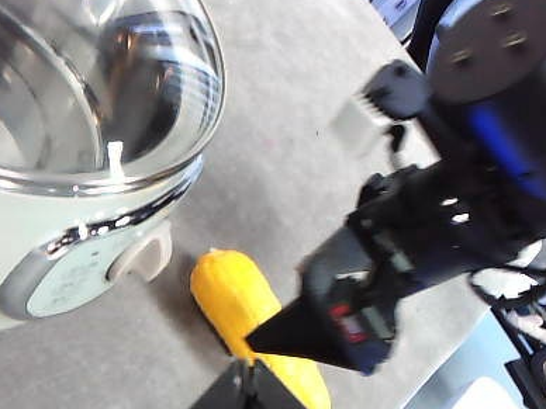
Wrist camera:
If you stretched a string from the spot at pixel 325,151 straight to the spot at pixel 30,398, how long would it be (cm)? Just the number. 41.3
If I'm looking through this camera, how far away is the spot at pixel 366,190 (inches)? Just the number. 15.3
